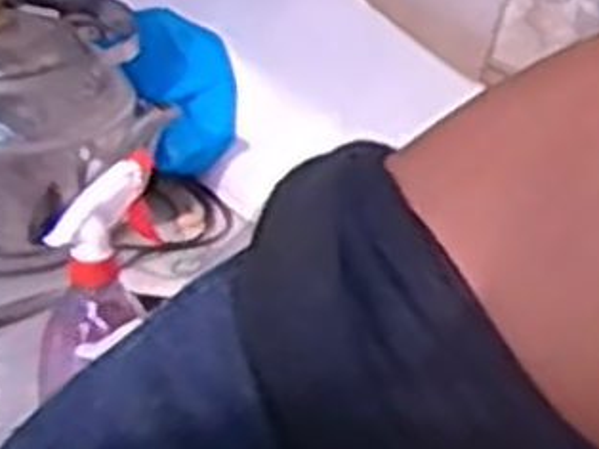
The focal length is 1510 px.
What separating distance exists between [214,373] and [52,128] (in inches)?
36.64

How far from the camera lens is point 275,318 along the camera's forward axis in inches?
12.33

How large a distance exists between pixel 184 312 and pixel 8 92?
0.945 meters

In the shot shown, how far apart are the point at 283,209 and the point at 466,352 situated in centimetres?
5.8

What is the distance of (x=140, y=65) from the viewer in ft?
4.141

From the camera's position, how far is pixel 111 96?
1238mm

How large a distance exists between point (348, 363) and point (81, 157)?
0.946 metres

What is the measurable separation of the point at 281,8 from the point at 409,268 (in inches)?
54.28

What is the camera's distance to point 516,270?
0.291 m

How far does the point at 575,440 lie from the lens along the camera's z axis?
1.026ft

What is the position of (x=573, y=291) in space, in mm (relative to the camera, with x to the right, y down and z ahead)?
(51, 12, 284)

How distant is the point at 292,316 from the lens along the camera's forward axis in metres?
0.311

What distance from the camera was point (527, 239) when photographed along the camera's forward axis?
29.1cm

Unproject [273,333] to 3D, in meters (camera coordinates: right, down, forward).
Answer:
(-0.005, 0.022, 0.312)

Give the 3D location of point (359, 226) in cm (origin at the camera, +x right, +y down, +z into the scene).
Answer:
(1.2, 0.0, 31.5)

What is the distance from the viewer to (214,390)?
31.6 cm

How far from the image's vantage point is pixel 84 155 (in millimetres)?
1225
